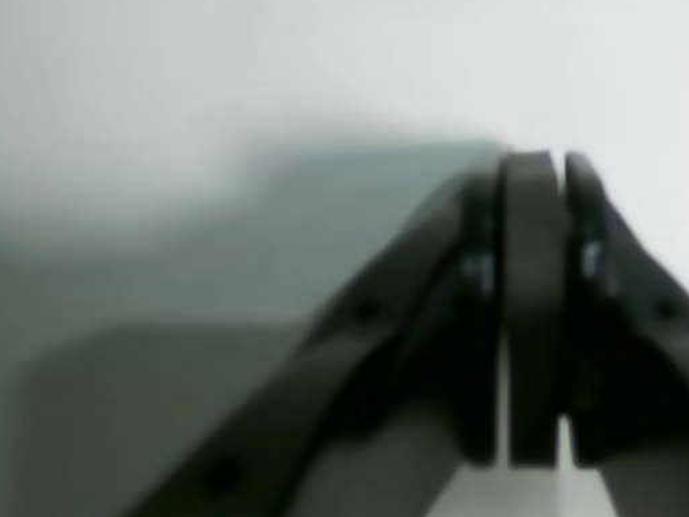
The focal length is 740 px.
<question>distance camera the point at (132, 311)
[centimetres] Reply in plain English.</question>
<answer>I'd say 14.2 cm.</answer>
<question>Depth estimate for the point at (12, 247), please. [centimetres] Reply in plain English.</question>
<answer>Close to 14.4 cm.</answer>
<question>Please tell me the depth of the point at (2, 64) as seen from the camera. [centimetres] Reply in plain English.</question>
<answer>Estimated at 13.9 cm.</answer>
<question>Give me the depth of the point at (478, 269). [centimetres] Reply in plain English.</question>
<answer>I'd estimate 9.2 cm.</answer>
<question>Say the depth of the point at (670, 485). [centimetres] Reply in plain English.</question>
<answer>Somewhere near 7.1 cm.</answer>
